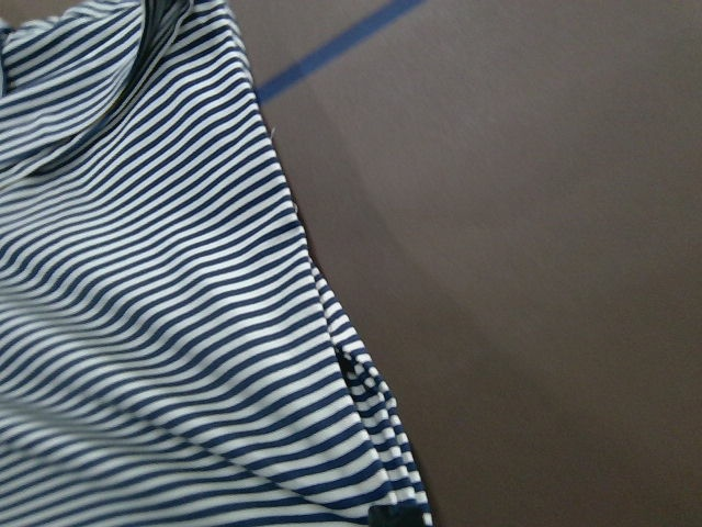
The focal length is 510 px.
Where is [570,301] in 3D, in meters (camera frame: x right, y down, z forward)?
(0.086, 0.016, 0.200)

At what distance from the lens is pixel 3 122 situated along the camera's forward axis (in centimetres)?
27.4

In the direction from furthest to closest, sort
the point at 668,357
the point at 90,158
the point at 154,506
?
the point at 90,158 > the point at 154,506 > the point at 668,357

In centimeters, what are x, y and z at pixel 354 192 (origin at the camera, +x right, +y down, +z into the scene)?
(0.1, -3.1, 22.9)

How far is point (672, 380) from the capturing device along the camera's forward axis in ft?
0.617

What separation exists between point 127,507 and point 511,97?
0.240m

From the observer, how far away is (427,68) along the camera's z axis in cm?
22.7

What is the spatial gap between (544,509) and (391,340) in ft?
0.284

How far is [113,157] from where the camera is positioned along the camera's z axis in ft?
0.854

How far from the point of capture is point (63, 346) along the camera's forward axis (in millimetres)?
239

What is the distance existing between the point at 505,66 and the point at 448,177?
0.175 ft

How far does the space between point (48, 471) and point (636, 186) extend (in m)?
0.280

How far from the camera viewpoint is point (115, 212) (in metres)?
0.259

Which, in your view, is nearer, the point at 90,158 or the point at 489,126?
the point at 489,126

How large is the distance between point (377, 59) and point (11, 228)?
0.683ft

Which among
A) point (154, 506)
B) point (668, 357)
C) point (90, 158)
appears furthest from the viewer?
point (90, 158)

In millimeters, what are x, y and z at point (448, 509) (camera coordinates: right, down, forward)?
(38, 99, 202)

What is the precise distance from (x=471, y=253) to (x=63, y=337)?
0.195 meters

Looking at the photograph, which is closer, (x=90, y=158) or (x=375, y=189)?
(x=375, y=189)

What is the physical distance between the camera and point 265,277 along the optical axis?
0.736ft

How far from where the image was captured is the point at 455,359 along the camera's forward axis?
209mm

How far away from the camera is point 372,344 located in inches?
8.59

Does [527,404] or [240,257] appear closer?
[527,404]
